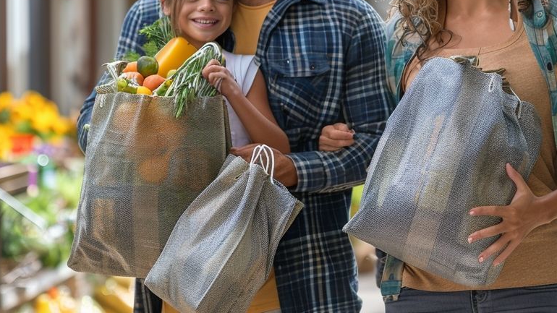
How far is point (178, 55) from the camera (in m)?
6.054
